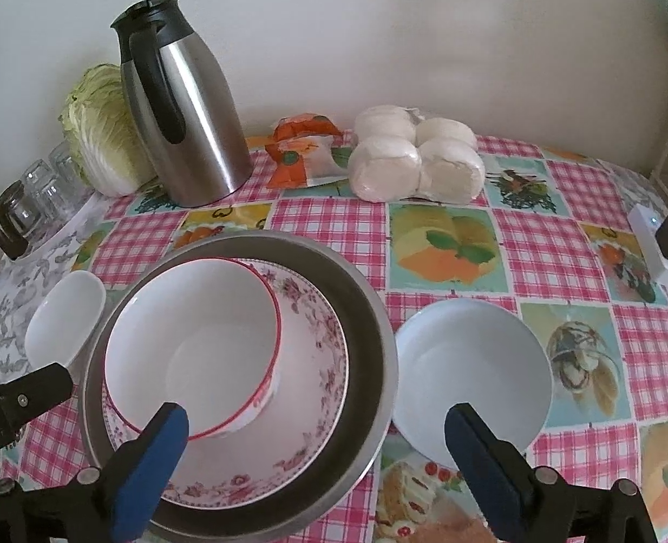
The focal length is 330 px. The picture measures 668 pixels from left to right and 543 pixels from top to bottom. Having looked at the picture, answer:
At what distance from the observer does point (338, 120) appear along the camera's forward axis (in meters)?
0.504

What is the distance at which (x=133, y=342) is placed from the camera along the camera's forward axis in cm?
18.3

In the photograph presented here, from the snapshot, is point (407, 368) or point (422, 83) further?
point (422, 83)

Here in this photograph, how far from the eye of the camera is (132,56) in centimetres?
21.2

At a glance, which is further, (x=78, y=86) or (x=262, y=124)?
(x=262, y=124)

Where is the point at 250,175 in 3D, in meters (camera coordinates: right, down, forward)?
(-0.111, -0.132, 0.429)

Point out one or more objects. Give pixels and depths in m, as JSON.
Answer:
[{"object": "large metal pan", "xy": [369, 353], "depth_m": 0.194}, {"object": "cabbage", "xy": [105, 131], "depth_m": 0.333}, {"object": "round white bowl", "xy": [473, 370], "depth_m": 0.214}, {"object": "red-rimmed white bowl", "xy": [191, 342], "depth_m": 0.219}, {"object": "floral plate", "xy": [310, 374], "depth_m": 0.210}, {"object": "square white bowl", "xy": [64, 311], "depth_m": 0.267}]

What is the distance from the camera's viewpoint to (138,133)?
12.93 inches

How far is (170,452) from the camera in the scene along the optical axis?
0.268 ft

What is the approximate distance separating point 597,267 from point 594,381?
0.137 meters

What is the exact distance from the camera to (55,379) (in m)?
0.106

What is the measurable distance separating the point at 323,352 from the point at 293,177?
22.6 centimetres

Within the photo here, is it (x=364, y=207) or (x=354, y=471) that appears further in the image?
(x=364, y=207)

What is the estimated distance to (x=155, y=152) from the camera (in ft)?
1.128

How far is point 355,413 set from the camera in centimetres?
17.3

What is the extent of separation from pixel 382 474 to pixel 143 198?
476mm

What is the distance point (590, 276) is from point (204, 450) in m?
0.391

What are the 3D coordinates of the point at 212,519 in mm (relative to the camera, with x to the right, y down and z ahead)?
(-66, 134, 135)
